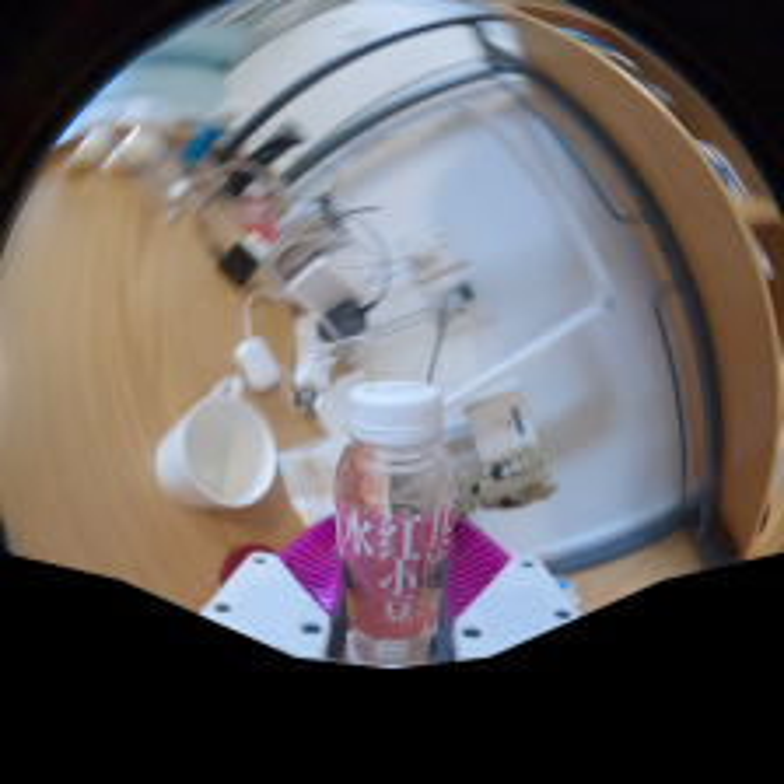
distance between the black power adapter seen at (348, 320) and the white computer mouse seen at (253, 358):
13 cm.
